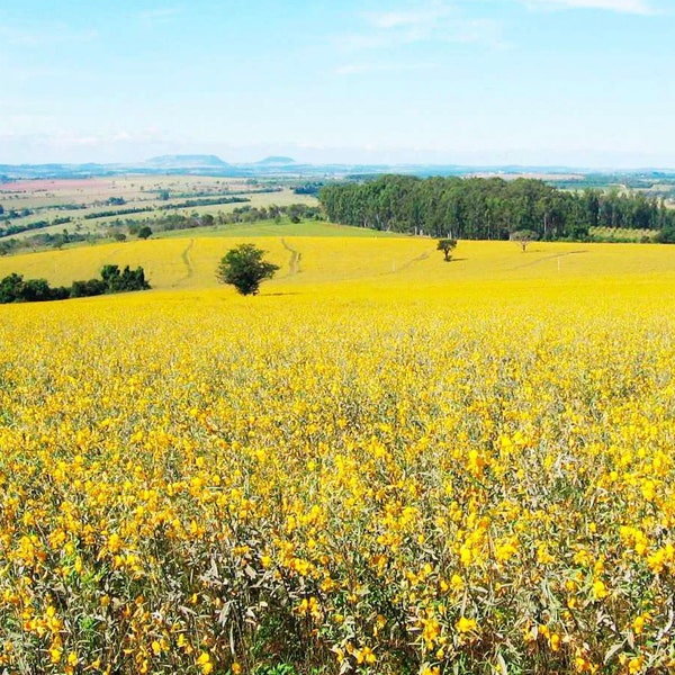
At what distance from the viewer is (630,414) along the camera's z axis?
8.65 m

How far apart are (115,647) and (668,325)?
1785 centimetres

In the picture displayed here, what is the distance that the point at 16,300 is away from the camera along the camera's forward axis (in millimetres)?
73938

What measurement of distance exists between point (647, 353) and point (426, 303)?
1960 centimetres

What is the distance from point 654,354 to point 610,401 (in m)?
4.46

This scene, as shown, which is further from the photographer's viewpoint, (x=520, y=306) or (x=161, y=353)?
(x=520, y=306)

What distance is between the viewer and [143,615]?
14.4 feet

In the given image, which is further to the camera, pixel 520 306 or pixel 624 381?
pixel 520 306

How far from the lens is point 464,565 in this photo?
4461 mm

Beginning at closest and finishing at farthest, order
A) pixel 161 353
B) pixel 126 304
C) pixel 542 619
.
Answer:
pixel 542 619, pixel 161 353, pixel 126 304

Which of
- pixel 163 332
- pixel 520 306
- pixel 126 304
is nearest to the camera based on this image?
pixel 163 332

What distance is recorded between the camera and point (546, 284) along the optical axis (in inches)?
1831

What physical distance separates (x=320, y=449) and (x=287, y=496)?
6.21 feet

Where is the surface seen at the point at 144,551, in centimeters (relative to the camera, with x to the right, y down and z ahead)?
(-143, 159, 480)

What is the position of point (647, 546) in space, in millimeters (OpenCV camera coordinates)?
(2009, 1353, 4203)

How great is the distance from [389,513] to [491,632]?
1.13 meters

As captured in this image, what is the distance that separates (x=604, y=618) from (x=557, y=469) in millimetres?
1538

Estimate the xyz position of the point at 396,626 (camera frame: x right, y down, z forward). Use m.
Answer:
(0.41, 1.99, 4.47)

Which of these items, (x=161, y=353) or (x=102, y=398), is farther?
(x=161, y=353)

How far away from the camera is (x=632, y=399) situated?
995 cm

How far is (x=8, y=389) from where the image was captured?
13578 millimetres

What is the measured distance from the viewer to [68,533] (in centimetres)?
539

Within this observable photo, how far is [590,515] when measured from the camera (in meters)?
5.19
